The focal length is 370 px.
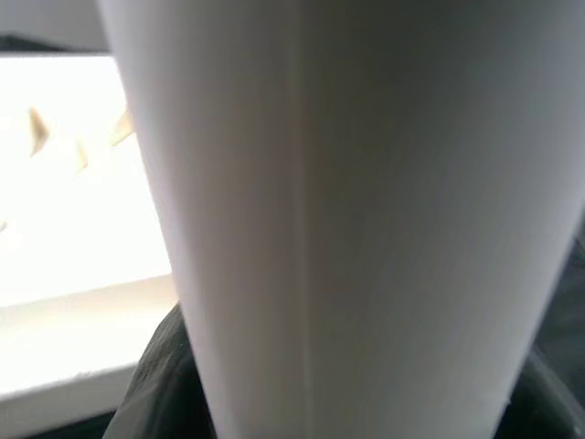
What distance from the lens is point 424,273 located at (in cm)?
4.8

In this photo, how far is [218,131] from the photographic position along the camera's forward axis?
0.148ft

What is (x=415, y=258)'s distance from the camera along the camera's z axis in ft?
0.153

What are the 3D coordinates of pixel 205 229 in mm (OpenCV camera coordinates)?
(-12, 2, 52)

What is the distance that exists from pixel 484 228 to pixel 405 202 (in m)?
0.012

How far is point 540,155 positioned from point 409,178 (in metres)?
0.018

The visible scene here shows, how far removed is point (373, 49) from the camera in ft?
0.123

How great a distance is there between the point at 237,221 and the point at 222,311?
0.63 inches

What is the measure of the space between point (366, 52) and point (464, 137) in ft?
0.049

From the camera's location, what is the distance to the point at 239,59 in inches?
1.62

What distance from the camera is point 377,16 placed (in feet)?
0.119

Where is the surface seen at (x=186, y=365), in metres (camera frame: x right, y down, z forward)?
(-0.017, 0.025, 0.060)

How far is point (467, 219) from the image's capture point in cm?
4.6

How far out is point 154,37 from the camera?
44 mm

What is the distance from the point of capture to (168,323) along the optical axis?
6.8cm

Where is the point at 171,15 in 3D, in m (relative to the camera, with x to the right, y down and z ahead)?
(-0.013, -0.022, 0.041)

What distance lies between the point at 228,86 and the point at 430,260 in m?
0.033
